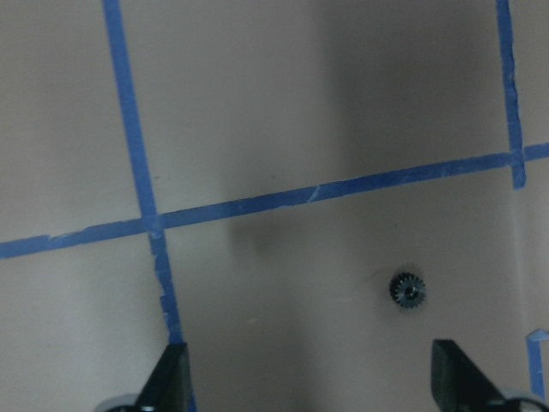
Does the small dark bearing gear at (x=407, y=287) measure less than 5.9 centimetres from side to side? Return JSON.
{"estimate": true}
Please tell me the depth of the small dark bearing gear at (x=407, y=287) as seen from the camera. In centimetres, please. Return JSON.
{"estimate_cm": 27}
